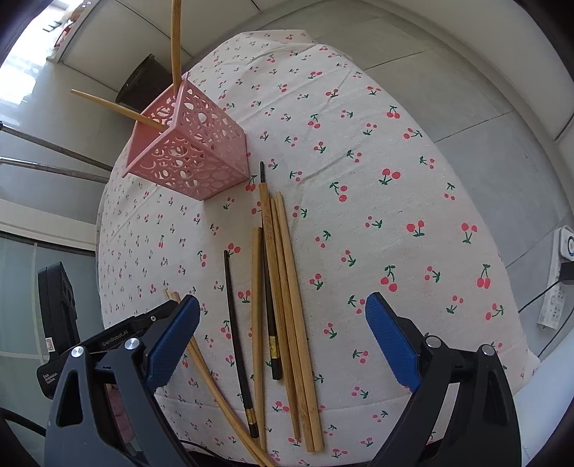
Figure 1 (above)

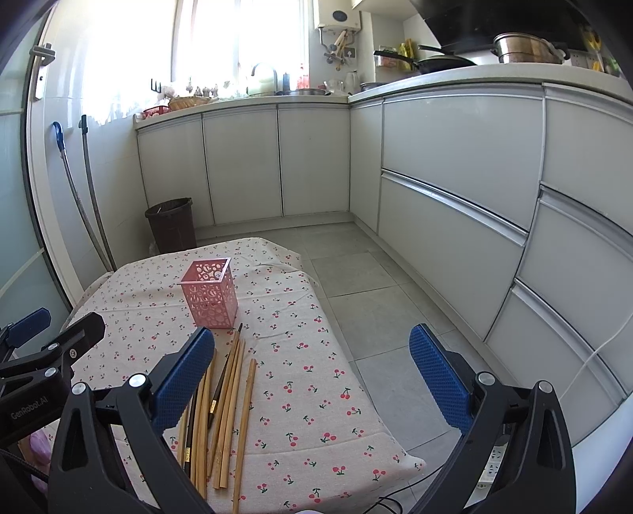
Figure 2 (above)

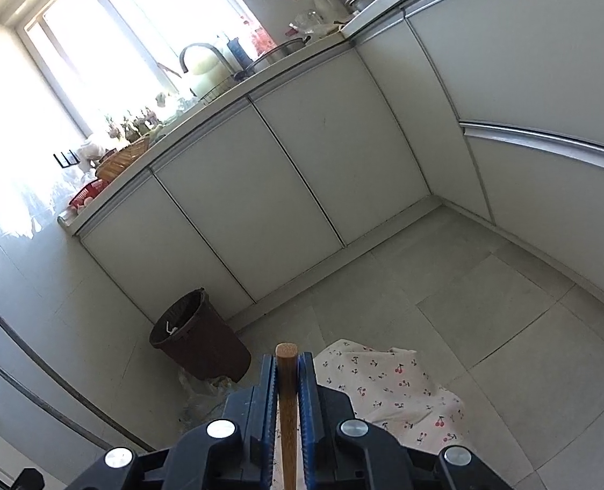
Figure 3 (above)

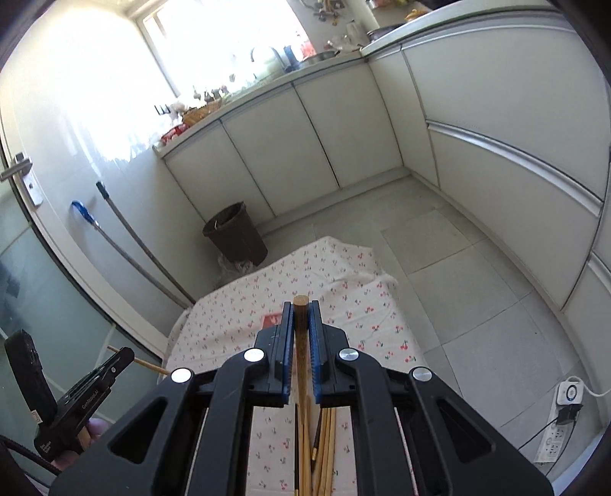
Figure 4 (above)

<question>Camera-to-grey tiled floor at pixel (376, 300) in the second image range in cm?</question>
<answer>84.8 cm.</answer>
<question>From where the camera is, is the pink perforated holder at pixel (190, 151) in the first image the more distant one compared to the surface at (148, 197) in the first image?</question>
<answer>No.</answer>
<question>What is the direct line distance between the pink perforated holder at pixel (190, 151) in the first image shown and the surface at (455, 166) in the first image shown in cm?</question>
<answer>46.2 cm.</answer>
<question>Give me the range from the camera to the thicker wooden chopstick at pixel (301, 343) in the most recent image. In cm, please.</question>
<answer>12.0 cm.</answer>
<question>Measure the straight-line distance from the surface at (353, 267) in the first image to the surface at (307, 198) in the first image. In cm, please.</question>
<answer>6.6 cm.</answer>
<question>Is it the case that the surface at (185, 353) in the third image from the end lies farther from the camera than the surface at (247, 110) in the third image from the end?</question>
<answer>No.</answer>
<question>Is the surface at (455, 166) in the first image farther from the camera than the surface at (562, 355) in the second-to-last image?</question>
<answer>No.</answer>
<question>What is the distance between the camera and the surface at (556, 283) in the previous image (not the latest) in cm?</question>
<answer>65.7 cm.</answer>
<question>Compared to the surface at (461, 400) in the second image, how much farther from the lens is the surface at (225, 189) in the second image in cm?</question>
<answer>117.0 cm.</answer>
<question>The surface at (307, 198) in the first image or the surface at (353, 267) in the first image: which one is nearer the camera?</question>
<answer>The surface at (353, 267) in the first image.</answer>
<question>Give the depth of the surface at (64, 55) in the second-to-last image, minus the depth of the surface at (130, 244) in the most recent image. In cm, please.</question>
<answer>55.4 cm.</answer>
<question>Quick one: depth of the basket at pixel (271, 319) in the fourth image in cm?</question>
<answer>38.3 cm.</answer>
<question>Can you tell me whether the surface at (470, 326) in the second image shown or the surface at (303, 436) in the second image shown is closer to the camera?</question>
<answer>The surface at (303, 436) in the second image shown.</answer>
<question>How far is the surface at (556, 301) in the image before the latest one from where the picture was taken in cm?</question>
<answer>61.9 cm.</answer>
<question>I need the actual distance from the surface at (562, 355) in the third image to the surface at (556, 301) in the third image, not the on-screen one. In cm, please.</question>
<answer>15.6 cm.</answer>
